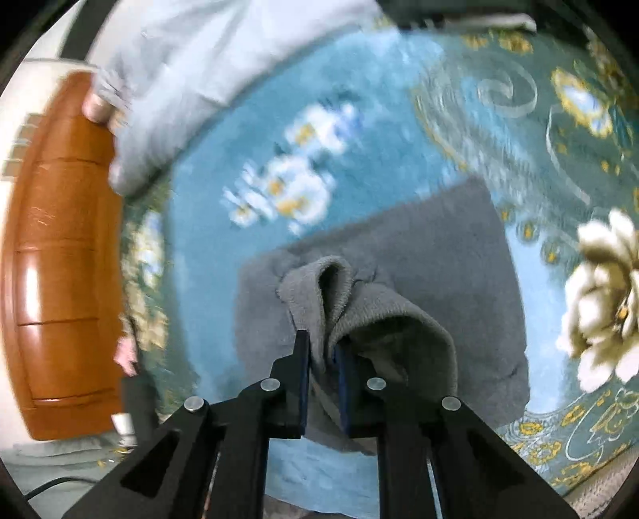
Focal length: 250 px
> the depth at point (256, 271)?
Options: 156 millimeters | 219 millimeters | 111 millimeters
219 millimeters
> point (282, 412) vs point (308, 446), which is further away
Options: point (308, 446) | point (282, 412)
point (308, 446)
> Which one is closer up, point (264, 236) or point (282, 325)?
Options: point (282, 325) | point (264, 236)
point (282, 325)
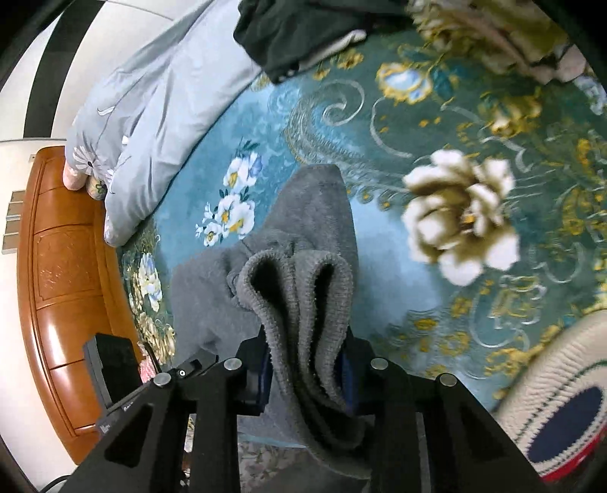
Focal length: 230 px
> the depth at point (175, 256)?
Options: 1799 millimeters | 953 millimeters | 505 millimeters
505 millimeters
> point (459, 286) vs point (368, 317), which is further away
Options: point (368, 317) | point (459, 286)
point (368, 317)
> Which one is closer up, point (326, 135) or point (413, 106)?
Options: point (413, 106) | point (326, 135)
point (413, 106)
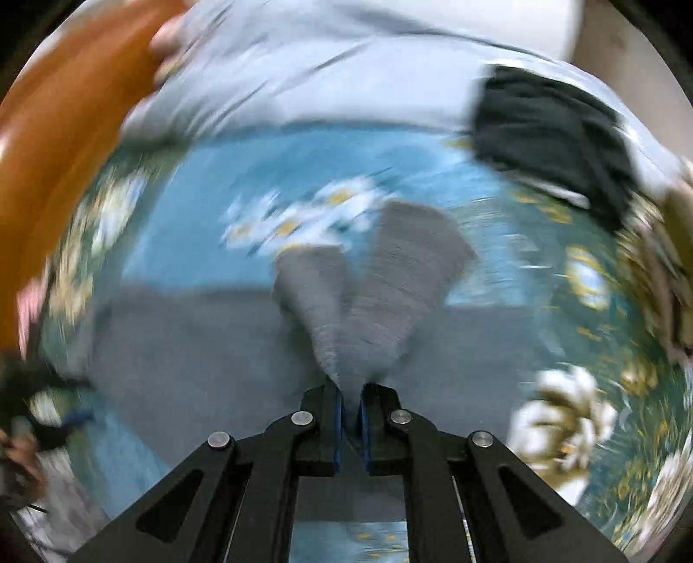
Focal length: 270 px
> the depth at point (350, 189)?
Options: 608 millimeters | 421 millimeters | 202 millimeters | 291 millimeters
291 millimeters
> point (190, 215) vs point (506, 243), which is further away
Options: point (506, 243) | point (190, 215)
point (190, 215)
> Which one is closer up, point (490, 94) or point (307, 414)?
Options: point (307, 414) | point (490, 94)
point (307, 414)
